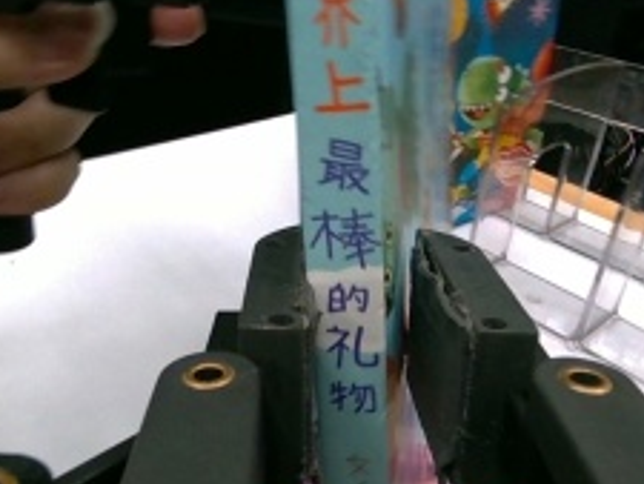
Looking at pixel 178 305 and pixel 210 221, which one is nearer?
pixel 178 305

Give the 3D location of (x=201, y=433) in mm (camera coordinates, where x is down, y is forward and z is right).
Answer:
(19, 61, -12)

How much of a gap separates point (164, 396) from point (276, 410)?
0.015 meters

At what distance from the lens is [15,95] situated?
0.167 meters

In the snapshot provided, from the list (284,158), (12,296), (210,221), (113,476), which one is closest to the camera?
(113,476)

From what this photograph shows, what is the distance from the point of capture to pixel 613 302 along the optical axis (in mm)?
360

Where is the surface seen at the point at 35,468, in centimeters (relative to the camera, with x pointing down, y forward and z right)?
(2.2, 5.9, -2.8)

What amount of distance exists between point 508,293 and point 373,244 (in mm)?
20

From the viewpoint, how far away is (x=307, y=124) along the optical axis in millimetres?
78

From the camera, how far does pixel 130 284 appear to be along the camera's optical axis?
37.8 cm

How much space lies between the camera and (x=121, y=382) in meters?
0.305

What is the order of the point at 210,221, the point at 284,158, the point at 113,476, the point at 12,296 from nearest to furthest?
the point at 113,476 < the point at 12,296 < the point at 210,221 < the point at 284,158

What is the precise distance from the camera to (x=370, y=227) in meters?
0.080

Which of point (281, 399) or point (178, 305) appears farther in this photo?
point (178, 305)

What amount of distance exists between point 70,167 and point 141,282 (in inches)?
8.02

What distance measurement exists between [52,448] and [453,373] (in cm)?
24.2

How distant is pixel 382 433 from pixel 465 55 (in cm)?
35.8

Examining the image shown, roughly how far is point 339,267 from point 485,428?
0.028 meters

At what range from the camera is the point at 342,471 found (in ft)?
0.291

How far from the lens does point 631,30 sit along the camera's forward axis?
1768 mm

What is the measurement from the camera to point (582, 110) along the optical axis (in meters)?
0.431

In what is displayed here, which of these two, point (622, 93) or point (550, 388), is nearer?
point (550, 388)

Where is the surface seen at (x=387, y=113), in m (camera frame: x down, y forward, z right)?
(-0.017, 0.082, 0.009)
